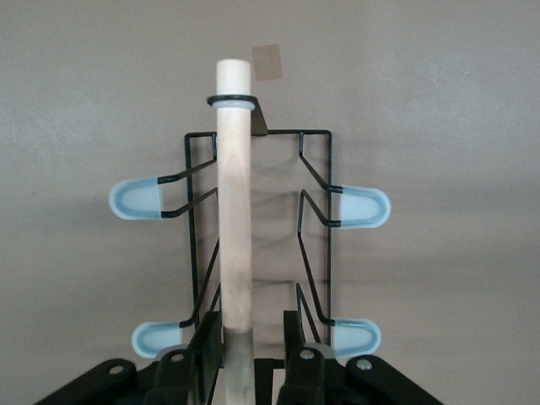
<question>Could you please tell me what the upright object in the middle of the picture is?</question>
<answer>It is a pale, round rod that looks like a wooden dowel.</answer>
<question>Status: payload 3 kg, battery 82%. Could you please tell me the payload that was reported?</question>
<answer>3 kg</answer>
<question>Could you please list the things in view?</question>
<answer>Pale rod, black wire rack with light blue tips, brown patch, black gripper fingers</answer>
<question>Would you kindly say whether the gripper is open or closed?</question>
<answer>The gripper is open, with a gap between its fingers.</answer>
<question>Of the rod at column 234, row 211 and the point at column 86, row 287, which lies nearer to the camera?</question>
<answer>rod at column 234, row 211</answer>
